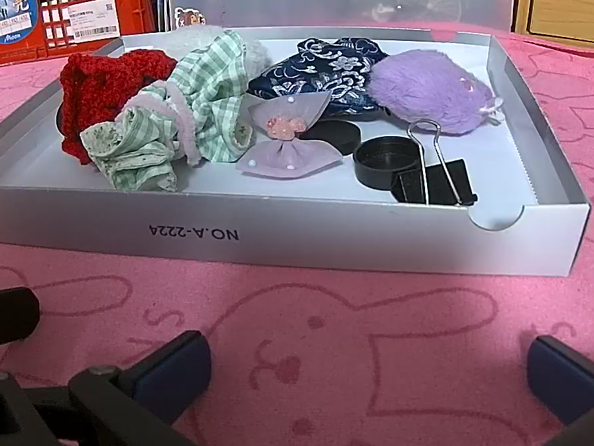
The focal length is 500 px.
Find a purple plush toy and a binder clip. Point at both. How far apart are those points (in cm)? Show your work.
Purple plush toy: pixel (421, 83), depth ≈ 26.0 cm
Binder clip: pixel (444, 183), depth ≈ 21.9 cm
Gap in the image plane ≈ 5.7 cm
Depth gap = 26.0 - 21.9 = 4.1 cm
Straight-line distance = sqrt(gap in the image plane^2 + depth gap^2) = sqrt(5.7^2 + 4.1^2) = 7.0 cm
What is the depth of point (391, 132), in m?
0.27
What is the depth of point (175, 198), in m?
0.17
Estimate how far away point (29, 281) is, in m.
0.18
